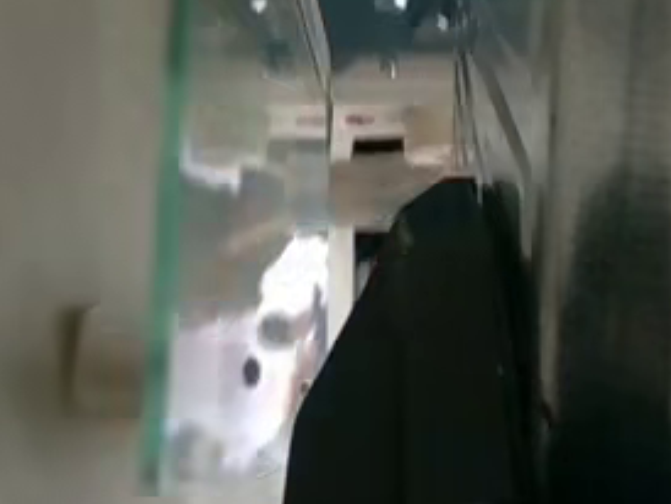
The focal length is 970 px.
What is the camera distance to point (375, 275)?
0.244 ft

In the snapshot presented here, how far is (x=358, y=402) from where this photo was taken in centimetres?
6.6

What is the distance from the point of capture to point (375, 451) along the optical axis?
0.064m

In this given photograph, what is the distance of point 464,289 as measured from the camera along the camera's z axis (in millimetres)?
70

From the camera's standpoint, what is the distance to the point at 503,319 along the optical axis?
0.067 metres

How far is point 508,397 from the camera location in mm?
63

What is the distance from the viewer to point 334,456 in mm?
64
